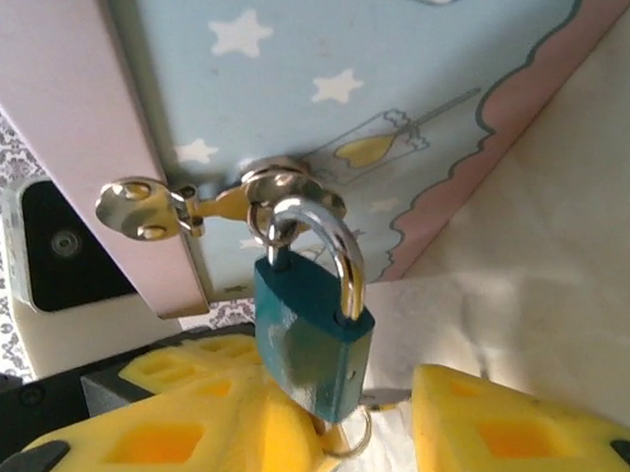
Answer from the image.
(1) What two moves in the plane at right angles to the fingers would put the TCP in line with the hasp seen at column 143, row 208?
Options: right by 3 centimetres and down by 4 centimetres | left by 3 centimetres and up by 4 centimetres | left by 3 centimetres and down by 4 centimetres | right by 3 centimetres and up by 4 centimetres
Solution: left by 3 centimetres and up by 4 centimetres
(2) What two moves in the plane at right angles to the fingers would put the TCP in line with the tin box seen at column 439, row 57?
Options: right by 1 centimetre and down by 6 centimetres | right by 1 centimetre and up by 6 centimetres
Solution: right by 1 centimetre and up by 6 centimetres
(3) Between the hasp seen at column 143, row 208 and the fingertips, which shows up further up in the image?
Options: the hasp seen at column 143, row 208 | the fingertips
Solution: the hasp seen at column 143, row 208
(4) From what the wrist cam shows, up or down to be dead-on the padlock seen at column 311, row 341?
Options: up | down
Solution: up
